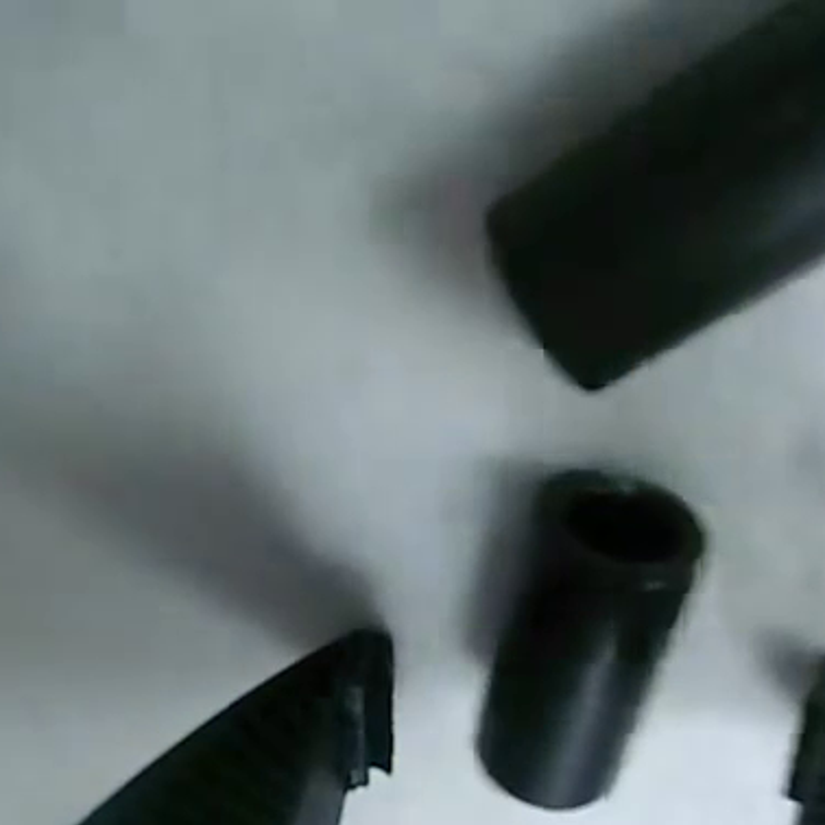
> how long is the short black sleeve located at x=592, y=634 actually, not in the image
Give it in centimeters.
Around 3.7 centimeters
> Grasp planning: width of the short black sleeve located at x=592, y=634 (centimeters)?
Around 1.6 centimeters
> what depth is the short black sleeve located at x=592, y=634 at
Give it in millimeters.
Around 94 millimeters
